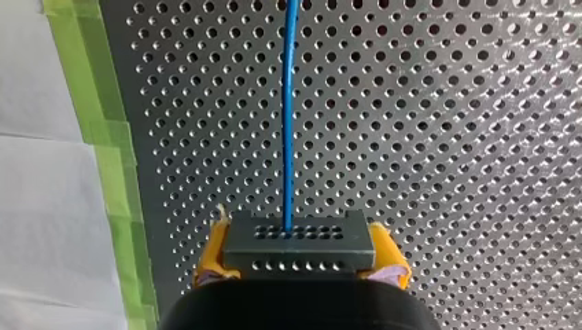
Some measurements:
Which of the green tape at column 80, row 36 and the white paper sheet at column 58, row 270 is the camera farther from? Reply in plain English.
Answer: Comparing the white paper sheet at column 58, row 270 and the green tape at column 80, row 36, the more distant object is the white paper sheet.
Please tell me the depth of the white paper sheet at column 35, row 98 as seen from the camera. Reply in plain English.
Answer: From the lens, the white paper sheet at column 35, row 98 is about 39.7 centimetres away.
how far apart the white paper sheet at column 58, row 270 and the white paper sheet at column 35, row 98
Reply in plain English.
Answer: The distance separating the white paper sheet at column 58, row 270 and the white paper sheet at column 35, row 98 is roughly 22.6 centimetres.
